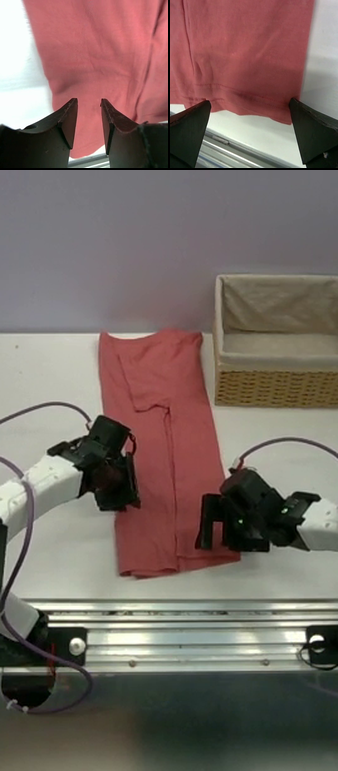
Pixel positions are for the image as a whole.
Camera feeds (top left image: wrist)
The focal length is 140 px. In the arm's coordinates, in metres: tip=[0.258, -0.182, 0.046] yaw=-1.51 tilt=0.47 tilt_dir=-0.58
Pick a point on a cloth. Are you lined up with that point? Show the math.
Cloth: pixel (114, 52)
Where the gripper would land: (83, 87)
Gap right in the picture ≈ 0.038 m
Gap up in the picture ≈ 0.044 m
Picture right, in the arm's axes = (cos(yaw), sin(yaw)) = (cos(-1.51), sin(-1.51)) = (0.061, -0.998)
Picture up, in the arm's axes = (-sin(yaw), cos(yaw)) = (0.998, 0.061)
Move = gap right * picture right + gap up * picture up = 0.038 * (0.061, -0.998) + 0.044 * (0.998, 0.061) = (0.046, -0.035) m
Target = tip + move = (0.258, -0.182) + (0.046, -0.035) = (0.304, -0.217) m
Distance to move = sqrt(0.046^2 + (-0.035)^2) = 0.058 m
Lined up (within 0.02 m)? 0.058 >= 0.02, so no
